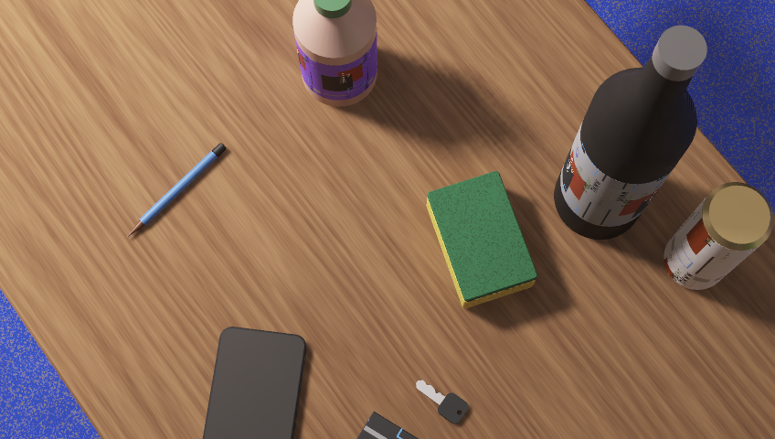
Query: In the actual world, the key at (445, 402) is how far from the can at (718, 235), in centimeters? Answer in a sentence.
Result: The segment joining the key at (445, 402) and the can at (718, 235) has a length of 25.7 cm.
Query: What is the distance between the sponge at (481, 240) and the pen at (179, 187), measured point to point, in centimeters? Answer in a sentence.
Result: The real-world distance between the sponge at (481, 240) and the pen at (179, 187) is approximately 26.1 cm.
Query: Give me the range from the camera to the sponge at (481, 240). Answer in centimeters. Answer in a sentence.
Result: The estimated depth of the sponge at (481, 240) from the camera is 96.2 cm.
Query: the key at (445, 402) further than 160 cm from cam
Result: nope
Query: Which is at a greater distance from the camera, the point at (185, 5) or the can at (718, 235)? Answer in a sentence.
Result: Depth comparison of the point at (185, 5) and the can at (718, 235): the farther is the point at (185, 5).
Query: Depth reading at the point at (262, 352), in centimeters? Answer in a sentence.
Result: The point at (262, 352) lies at roughly 96.1 cm from the camera.
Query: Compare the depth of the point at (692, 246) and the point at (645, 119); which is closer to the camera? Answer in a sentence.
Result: Between the point at (692, 246) and the point at (645, 119), the lens is nearest to the point at (645, 119).
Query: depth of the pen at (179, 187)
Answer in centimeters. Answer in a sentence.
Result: The camera is separated from the pen at (179, 187) by 100.2 cm.
